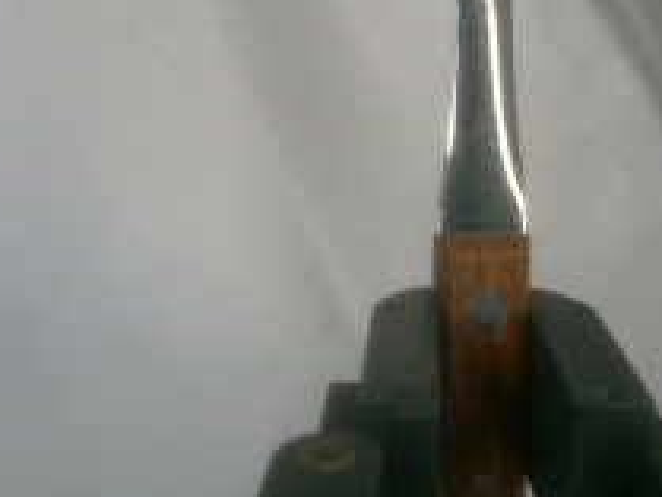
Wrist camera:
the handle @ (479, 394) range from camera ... 3.4 inches.
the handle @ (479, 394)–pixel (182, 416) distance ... 4.2 inches.
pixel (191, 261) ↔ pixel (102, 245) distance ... 0.9 inches.
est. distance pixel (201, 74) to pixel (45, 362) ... 3.3 inches.
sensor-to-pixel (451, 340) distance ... 3.4 inches.
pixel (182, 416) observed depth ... 6.8 inches.
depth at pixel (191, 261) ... 7.1 inches.
